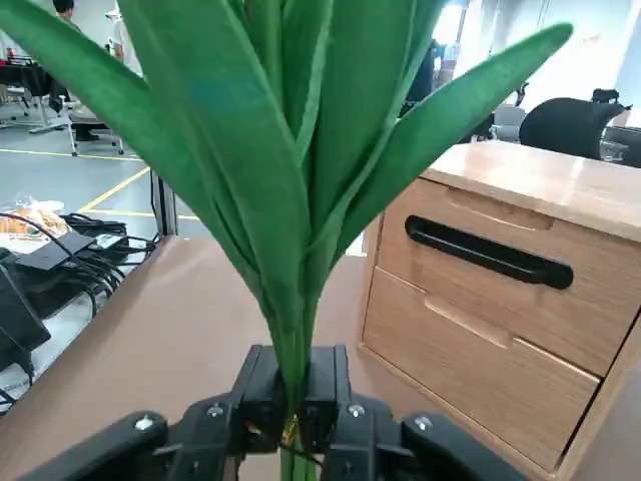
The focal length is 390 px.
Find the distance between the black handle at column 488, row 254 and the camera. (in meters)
About 0.437 m from the camera.
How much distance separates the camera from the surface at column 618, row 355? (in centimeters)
The depth is 38.4 cm.
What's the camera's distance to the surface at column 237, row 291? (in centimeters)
Roughly 78.5 cm.
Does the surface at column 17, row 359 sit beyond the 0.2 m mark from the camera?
yes
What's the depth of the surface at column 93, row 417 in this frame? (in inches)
Approximately 19.5 in.
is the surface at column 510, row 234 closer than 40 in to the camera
yes
